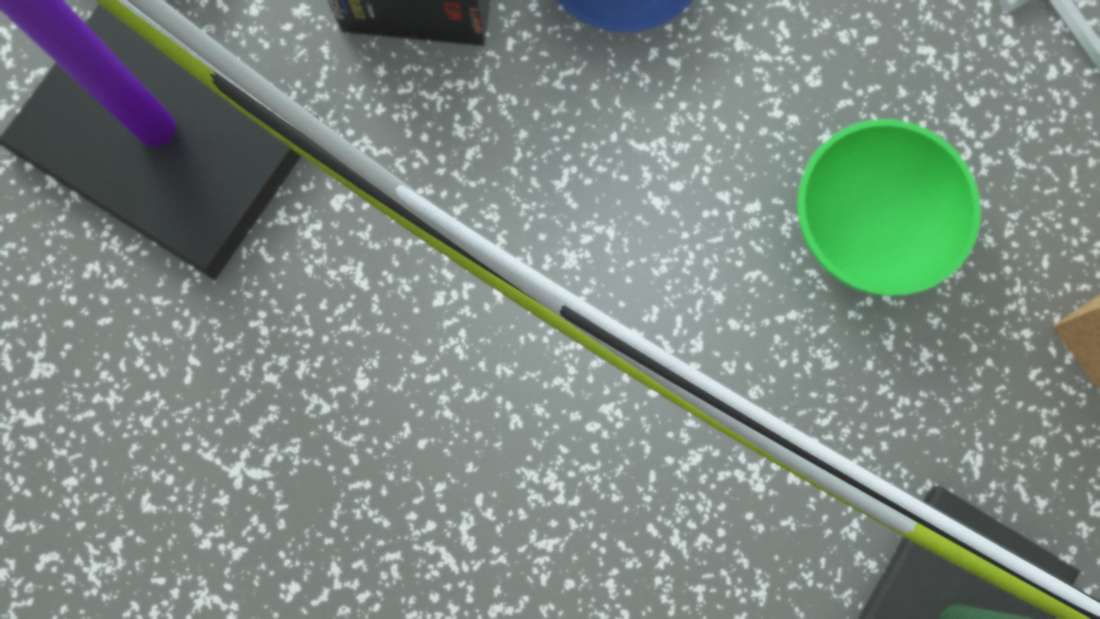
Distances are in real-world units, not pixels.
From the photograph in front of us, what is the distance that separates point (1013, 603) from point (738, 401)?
249mm

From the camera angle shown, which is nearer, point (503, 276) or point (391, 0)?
point (503, 276)

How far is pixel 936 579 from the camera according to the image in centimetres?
49.8

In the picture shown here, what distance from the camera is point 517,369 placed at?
532 millimetres

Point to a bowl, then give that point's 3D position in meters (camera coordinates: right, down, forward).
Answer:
(889, 207), at (0.161, -0.048, 0.541)

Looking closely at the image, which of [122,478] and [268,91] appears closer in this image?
[268,91]

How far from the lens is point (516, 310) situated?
1.762ft

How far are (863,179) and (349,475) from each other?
0.280m

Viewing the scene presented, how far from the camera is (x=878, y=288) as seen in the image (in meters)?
0.509

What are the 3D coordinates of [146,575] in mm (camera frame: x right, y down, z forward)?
(-183, 120, 515)

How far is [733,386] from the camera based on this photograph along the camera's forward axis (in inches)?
20.86

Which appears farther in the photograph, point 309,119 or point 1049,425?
point 1049,425

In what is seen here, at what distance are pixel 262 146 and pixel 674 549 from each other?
26.8 cm

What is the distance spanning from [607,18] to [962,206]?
0.190 metres

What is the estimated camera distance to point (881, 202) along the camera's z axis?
1.778 feet

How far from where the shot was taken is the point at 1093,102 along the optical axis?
555mm

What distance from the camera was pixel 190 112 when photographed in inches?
21.30

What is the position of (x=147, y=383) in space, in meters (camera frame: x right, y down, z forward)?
(-0.188, 0.035, 0.532)
